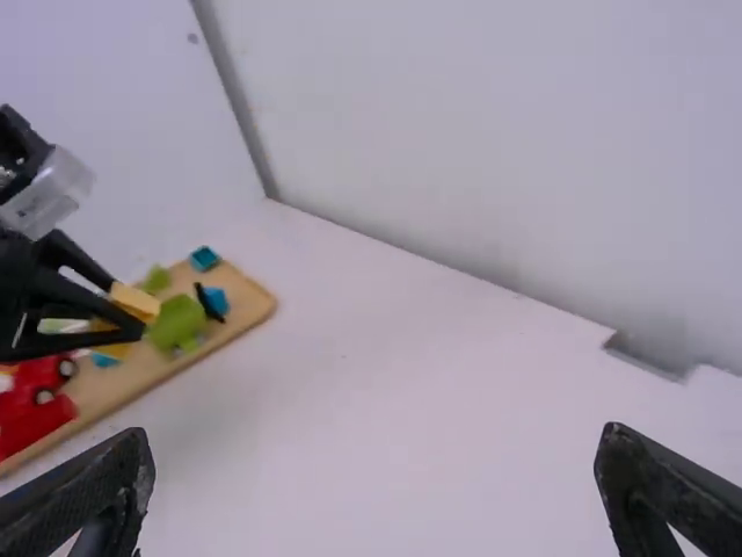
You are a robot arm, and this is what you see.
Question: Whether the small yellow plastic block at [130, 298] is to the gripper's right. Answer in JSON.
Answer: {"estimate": false}

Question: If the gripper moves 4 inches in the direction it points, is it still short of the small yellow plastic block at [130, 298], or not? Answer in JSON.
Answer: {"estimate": true}

